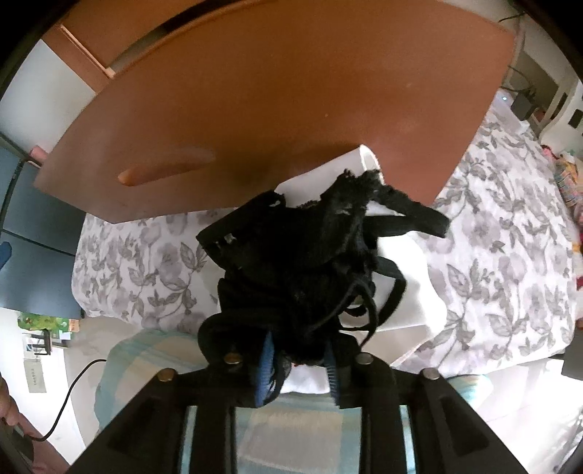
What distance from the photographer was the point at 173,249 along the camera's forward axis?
34.6 cm

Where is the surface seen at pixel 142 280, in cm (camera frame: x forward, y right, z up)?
(35.1, -29.0, -4.4)

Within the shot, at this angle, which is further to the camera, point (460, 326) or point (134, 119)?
point (460, 326)

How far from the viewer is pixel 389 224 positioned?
9.3 cm

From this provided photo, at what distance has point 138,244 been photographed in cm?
37.4

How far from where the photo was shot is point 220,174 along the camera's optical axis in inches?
5.38

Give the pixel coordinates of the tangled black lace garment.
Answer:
[310, 263]

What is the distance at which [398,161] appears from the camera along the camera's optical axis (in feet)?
0.354

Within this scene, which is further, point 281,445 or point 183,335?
point 183,335

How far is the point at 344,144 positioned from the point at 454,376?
30.2cm

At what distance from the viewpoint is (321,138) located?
0.100 metres

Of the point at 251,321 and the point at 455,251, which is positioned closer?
the point at 251,321

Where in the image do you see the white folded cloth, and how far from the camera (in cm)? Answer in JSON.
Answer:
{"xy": [408, 292], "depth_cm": 11.2}

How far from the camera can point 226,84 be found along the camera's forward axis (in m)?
0.068

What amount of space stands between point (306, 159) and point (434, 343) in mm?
257

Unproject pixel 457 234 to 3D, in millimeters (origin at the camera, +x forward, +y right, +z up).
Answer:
(248, 223, 30)

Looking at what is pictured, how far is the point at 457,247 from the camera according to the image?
245 millimetres

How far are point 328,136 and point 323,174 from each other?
0.066 ft

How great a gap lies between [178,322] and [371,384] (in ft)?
1.084
